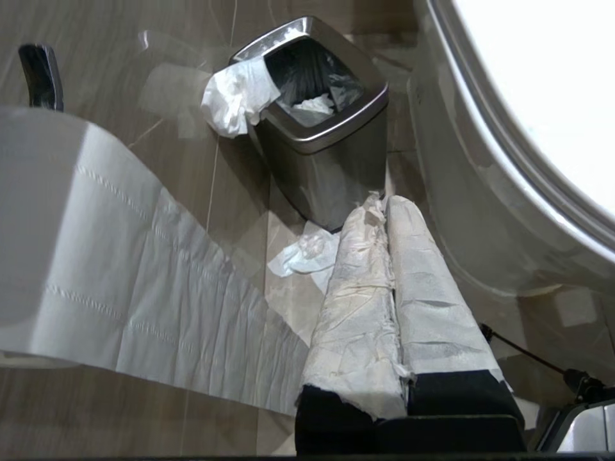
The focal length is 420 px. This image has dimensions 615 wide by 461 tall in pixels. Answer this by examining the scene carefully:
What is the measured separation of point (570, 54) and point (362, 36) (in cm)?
78.9

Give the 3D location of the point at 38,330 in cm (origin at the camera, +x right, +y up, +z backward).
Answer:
(-10.1, -3.8, -16.3)

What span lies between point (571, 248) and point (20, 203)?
38.6 cm

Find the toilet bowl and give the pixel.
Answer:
[484,211]

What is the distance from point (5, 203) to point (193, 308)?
0.13 metres

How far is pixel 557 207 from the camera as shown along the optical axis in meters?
0.33

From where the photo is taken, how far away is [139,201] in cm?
22.0

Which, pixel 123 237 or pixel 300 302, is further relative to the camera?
pixel 300 302

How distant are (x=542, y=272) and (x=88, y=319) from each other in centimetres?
51.2

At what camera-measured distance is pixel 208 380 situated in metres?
0.29

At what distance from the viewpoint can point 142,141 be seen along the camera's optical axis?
16.05 inches

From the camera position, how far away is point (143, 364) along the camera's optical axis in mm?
219

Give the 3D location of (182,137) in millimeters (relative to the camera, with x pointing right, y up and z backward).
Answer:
(-144, 108, -496)

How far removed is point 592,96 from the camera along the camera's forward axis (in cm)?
33.9

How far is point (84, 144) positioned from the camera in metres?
0.19

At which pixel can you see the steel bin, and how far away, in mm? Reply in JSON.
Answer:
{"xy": [316, 128], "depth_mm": 570}

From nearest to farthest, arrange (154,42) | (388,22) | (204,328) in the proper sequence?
(204,328) → (154,42) → (388,22)

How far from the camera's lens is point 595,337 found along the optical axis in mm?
654

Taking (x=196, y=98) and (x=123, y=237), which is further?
(x=196, y=98)
